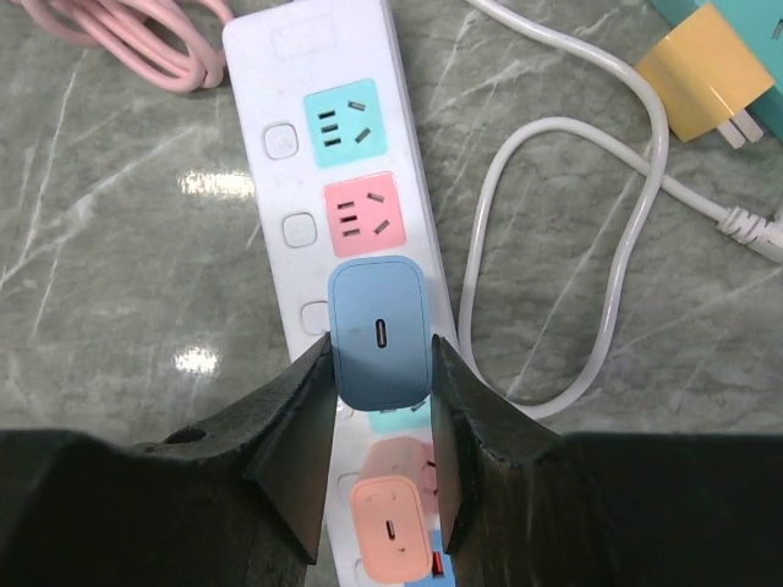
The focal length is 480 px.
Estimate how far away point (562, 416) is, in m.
0.244
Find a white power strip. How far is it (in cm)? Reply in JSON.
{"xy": [316, 50], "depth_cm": 21.6}
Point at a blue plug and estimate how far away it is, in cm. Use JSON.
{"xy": [381, 334], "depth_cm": 13.3}
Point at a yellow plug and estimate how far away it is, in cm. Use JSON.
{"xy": [704, 83], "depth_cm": 18.7}
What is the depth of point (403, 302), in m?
0.132
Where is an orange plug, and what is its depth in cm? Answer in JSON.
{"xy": [394, 530], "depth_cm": 18.3}
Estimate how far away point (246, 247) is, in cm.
25.8
